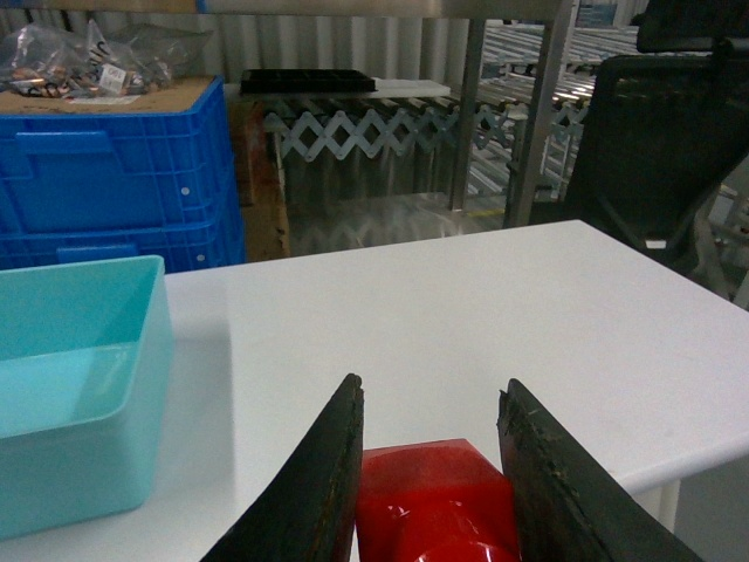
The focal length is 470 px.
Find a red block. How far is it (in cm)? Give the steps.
Location: (435, 507)
Opposite edges: (357, 500), (513, 500)
Apparent size = 513 - 357 = 156 px
Actual size ~ 2.8 cm
Depth = focal length * actual size / apparent size = 470 * 2.8 / 156 = 8.4 cm
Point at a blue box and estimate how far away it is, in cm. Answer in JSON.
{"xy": [82, 388], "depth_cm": 45.5}
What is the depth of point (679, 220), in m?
1.271
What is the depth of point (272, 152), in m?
1.510
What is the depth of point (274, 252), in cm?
119.6
